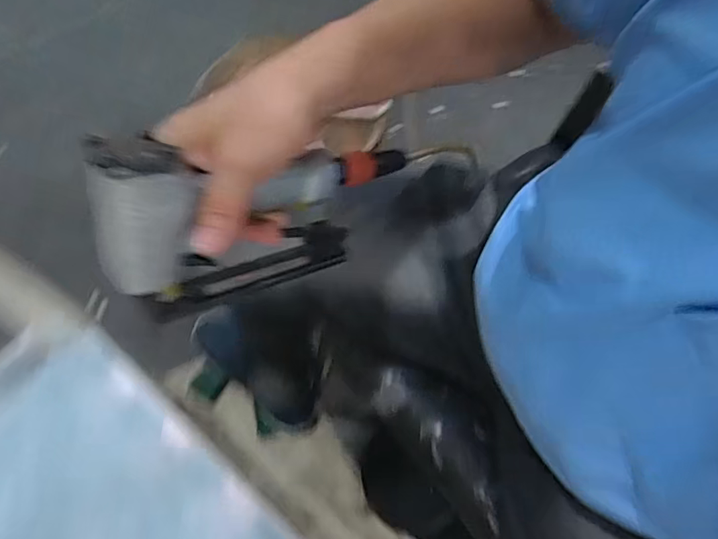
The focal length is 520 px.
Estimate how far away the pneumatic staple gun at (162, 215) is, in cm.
39.7
